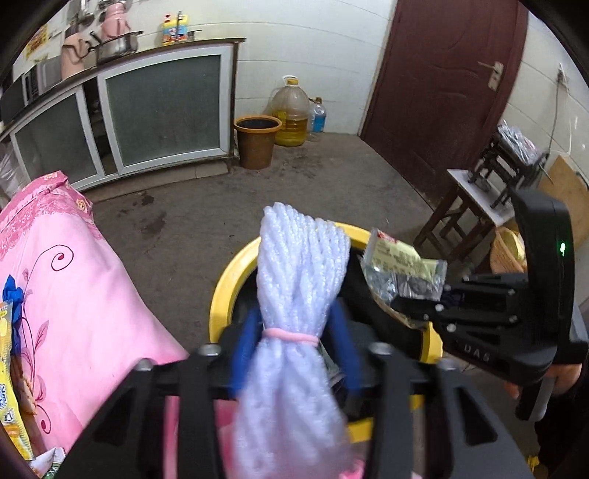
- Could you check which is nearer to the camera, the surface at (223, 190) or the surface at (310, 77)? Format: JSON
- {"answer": "surface at (223, 190)"}
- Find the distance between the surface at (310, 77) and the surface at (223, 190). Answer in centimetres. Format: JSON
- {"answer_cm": 108.3}
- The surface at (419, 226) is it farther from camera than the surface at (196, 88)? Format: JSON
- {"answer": true}
